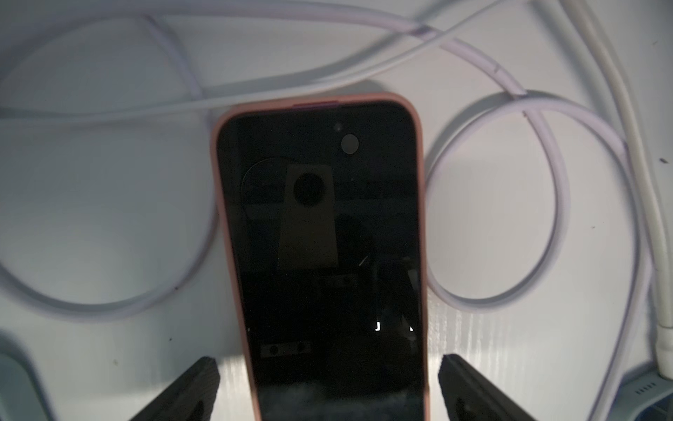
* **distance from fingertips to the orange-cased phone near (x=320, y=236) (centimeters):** 4.6
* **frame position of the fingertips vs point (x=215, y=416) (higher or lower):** higher
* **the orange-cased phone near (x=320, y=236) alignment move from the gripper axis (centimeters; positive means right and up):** -0.4, 4.5
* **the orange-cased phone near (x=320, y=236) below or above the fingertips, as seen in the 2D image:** above
